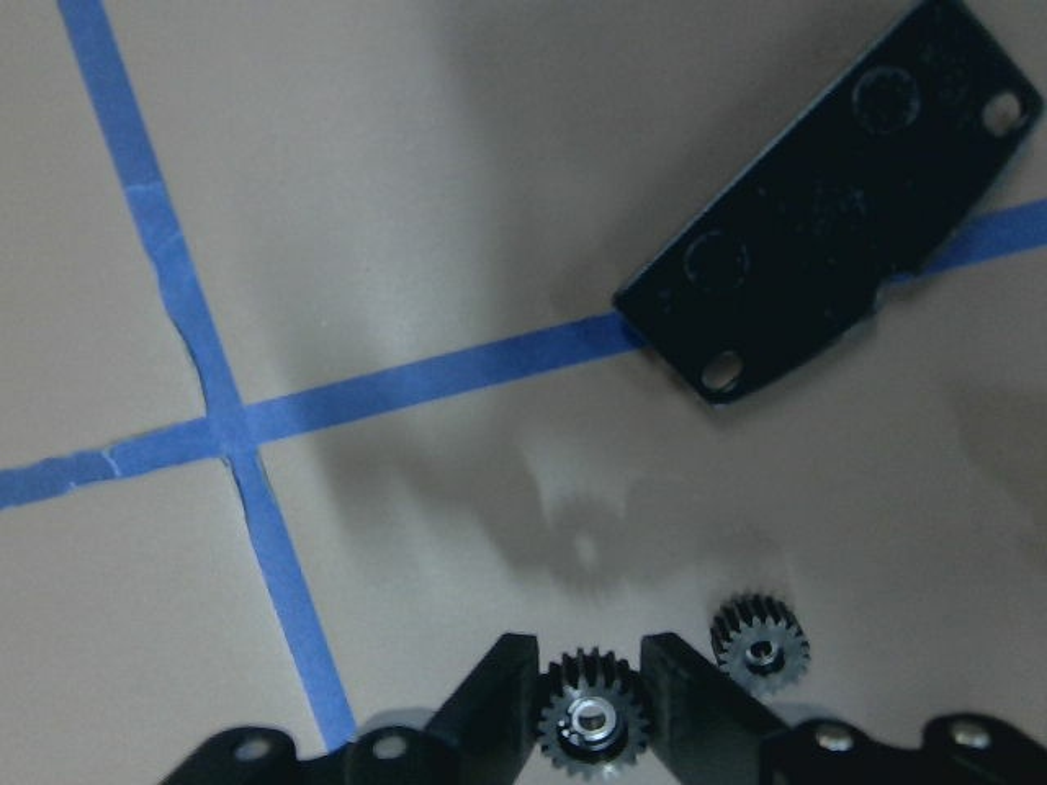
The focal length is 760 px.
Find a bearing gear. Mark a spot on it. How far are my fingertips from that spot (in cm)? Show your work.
Where the fingertips would meet: pixel (586, 666), depth ≈ 16.0 cm
Bearing gear: pixel (761, 646), depth ≈ 18.4 cm
Forward = object depth - fingertip depth = 18.4 - 16.0 = 2.4 cm
Right of the fingertips ≈ 4.4 cm
Down from the fingertips ≈ 0.4 cm
Straight-line distance = √(forward² + right² + down²) = √(2.4² + 4.4² + 0.4²) = 5.0 cm
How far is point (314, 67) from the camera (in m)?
0.16
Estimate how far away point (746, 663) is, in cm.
18.2
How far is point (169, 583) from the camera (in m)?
0.19
